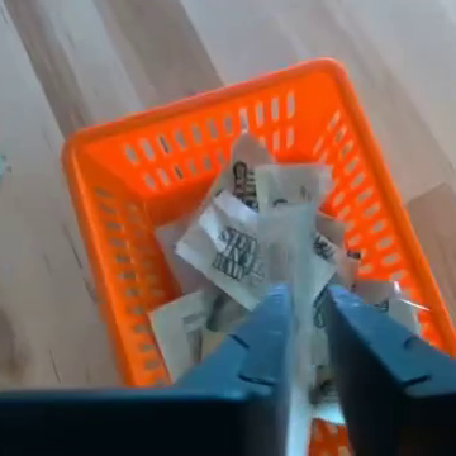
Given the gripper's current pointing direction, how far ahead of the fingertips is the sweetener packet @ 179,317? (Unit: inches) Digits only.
1.8
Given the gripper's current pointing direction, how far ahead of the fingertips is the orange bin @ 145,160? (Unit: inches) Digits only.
3.1
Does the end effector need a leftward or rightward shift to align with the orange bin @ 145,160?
left
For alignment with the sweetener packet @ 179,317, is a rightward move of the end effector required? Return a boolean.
false
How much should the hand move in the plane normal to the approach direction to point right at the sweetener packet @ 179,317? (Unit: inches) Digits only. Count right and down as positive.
[-1.9, 1.4]
